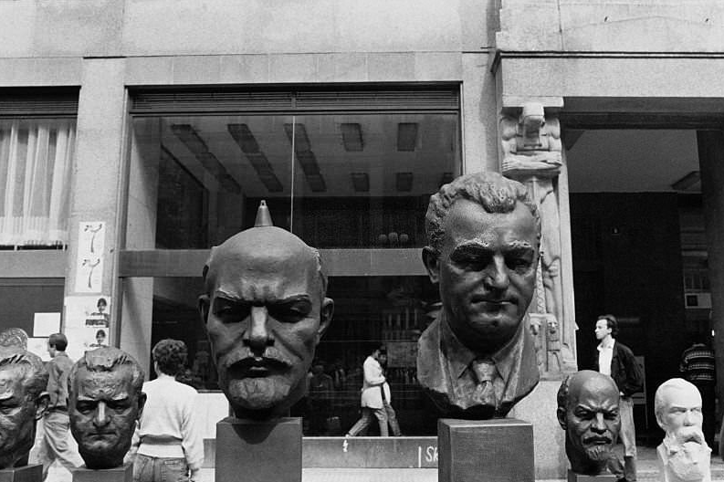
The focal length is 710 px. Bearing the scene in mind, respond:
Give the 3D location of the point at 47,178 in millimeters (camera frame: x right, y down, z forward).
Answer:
(-4344, -868, 10101)

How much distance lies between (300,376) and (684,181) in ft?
39.6

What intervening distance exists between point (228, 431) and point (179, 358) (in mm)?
1997

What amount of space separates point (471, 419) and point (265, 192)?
254 inches

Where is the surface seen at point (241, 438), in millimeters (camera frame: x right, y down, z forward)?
(-616, 1013, 3716)

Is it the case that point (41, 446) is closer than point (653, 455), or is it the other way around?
point (41, 446)

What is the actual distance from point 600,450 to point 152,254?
7.24m

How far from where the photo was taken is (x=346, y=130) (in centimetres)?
991

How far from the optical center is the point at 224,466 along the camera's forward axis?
3.73 metres

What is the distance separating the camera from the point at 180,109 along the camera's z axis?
9909mm

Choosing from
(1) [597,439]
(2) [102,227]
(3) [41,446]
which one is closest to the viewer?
(1) [597,439]

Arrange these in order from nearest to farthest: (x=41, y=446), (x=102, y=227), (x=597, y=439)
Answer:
(x=597, y=439) < (x=41, y=446) < (x=102, y=227)

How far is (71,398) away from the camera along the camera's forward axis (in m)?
3.89

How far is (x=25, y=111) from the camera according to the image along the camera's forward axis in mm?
10071

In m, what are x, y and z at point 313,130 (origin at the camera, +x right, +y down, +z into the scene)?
(-0.66, -1.52, 9.86)

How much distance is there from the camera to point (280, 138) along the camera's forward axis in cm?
990

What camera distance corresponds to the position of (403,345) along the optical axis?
949cm

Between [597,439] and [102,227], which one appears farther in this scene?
[102,227]

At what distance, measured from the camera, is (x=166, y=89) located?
9875mm

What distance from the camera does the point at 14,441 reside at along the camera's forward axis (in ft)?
12.3

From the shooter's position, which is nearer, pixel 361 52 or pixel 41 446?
pixel 41 446

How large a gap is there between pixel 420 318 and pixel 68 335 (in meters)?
4.49

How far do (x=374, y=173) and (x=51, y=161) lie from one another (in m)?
4.48
